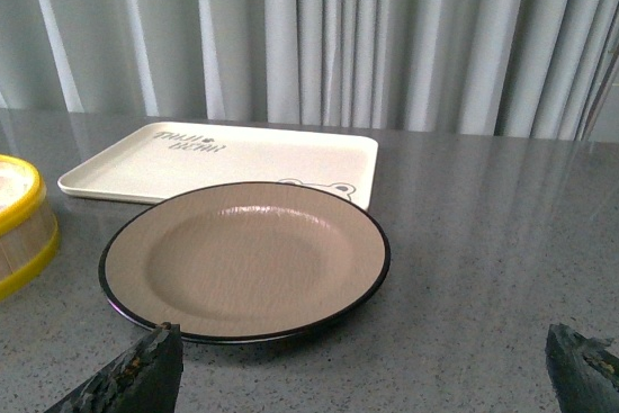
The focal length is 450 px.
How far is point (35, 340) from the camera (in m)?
0.323
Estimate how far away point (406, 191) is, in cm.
55.6
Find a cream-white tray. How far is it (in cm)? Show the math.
Position in the image: (167, 160)
Endpoints: (86, 161), (374, 167)
Span in the image = √((374 − 86)² + (167 − 161)²) = 288 px
Physical span ≈ 38.6 cm
Distance = focal length × physical span ÷ span in the image = 450 × 38.6 ÷ 288 = 60.3 cm
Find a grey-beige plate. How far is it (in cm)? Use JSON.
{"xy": [247, 261], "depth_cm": 38.1}
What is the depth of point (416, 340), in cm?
33.0
